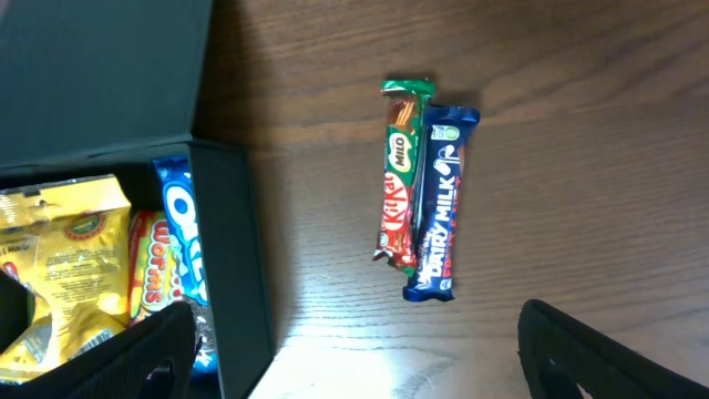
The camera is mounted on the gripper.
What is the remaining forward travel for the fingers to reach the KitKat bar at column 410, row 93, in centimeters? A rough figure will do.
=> Roughly 19 cm.
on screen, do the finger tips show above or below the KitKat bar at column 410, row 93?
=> Below.
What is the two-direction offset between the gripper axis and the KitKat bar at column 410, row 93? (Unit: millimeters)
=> 41 mm to the right; 32 mm up.
